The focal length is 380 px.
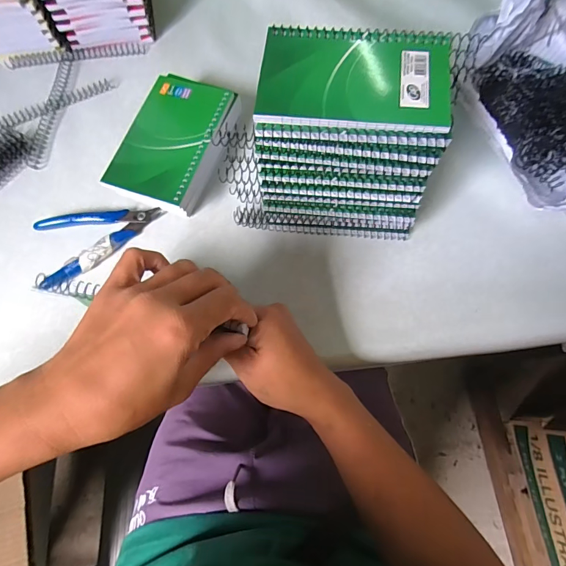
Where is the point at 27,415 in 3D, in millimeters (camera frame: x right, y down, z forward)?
(-125, 65, 186)

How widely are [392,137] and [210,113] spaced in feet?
0.628

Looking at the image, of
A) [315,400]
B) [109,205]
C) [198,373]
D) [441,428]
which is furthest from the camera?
[441,428]

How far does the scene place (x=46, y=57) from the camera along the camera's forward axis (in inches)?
17.62

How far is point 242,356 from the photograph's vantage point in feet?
0.923

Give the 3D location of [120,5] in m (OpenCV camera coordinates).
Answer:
(-0.173, -0.295, 0.405)

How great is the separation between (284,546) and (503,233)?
345 millimetres

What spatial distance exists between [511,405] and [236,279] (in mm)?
848

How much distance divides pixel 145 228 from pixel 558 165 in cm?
40.2

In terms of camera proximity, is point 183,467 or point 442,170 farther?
point 183,467

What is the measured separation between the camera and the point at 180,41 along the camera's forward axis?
448 mm

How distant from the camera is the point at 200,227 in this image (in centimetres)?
37.7

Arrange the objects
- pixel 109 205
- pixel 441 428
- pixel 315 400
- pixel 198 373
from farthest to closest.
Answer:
pixel 441 428
pixel 109 205
pixel 315 400
pixel 198 373

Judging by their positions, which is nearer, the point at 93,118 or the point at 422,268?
the point at 422,268

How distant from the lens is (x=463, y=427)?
106.6cm

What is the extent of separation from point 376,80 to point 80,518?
1.257 metres

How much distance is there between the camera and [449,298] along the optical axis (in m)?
0.337

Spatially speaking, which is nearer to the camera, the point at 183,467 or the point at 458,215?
the point at 458,215

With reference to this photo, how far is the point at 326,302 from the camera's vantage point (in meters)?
0.347

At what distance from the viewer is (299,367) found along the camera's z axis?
27.5cm

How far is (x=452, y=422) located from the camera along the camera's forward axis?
1.067 meters

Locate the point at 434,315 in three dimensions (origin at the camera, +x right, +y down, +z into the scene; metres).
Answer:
(0.134, 0.029, 0.335)

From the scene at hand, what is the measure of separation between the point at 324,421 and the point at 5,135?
445mm
